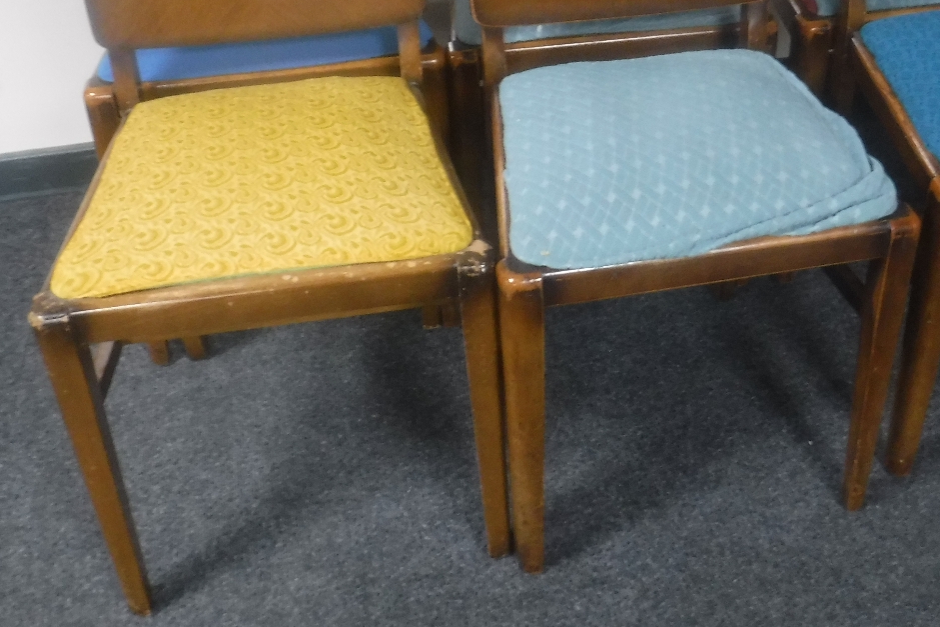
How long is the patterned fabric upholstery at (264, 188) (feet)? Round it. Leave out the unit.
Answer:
1
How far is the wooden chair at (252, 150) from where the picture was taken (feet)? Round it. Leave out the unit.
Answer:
4
